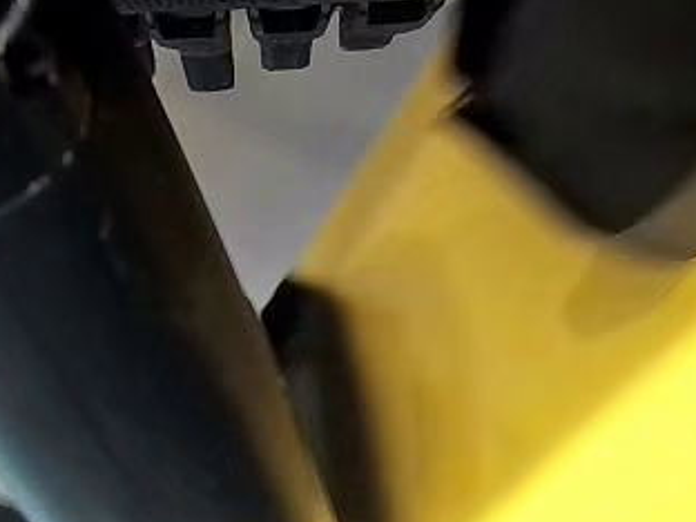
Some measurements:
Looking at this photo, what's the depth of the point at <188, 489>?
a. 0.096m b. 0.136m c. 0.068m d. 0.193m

c

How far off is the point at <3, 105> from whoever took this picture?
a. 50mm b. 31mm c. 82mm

a

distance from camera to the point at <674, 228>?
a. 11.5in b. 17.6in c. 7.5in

c

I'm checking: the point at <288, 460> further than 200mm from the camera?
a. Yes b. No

b

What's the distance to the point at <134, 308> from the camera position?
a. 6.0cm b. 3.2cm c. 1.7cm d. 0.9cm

a

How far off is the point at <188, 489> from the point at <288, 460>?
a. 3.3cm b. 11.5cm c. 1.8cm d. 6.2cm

c

